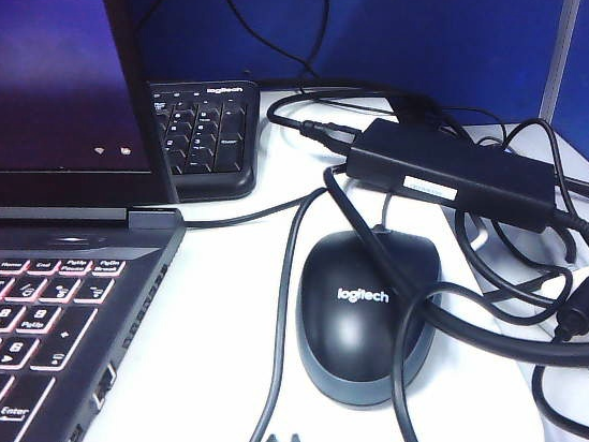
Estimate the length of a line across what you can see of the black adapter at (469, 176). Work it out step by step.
Real size ≈ 12.6 cm
Edge pixels: (351, 144), (554, 199)
Size in pixels = √((554 − 351)² + (199 − 144)²) = 210 px
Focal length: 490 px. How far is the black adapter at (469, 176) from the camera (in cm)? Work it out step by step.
Depth = focal length × real size / size in pixels = 490 × 12.6 / 210 = 29.4 cm
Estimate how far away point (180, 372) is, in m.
0.20
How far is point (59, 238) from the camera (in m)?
0.25
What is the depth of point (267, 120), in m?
0.42
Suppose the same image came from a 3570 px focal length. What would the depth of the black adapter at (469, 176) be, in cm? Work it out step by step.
Depth = focal length × real size / size in pixels = 3570 × 12.6 / 210 = 214.2 cm
